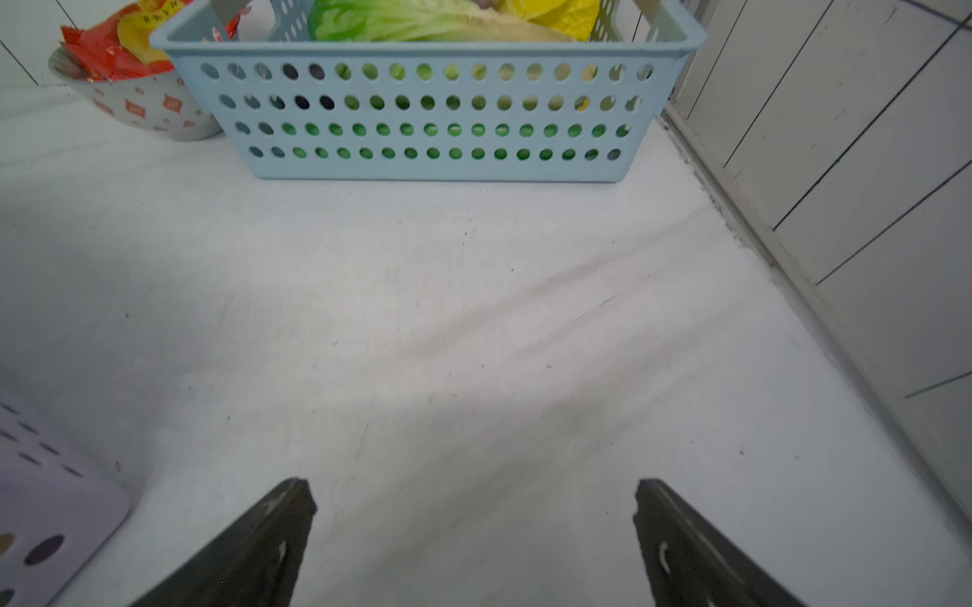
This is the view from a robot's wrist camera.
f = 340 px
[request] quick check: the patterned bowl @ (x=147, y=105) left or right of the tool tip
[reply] left
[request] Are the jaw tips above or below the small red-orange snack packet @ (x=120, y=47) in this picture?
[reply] below
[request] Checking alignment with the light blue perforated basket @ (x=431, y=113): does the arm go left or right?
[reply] left
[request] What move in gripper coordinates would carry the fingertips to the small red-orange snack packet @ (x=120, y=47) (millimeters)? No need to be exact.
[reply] left by 251; up by 132; forward by 225
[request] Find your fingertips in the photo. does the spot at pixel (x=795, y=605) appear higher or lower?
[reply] lower
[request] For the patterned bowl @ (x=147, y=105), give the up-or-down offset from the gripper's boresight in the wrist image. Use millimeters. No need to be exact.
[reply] up by 97
